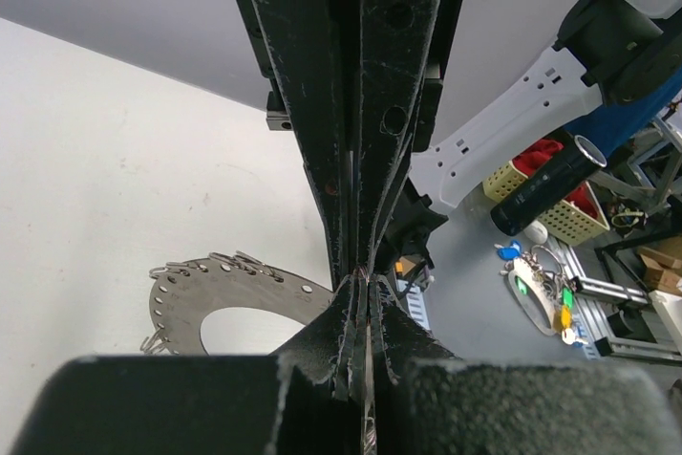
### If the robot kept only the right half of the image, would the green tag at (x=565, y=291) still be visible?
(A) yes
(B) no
A

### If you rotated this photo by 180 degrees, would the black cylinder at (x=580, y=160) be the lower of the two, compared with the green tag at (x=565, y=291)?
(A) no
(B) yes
B

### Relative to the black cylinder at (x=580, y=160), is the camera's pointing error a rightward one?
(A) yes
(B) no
B

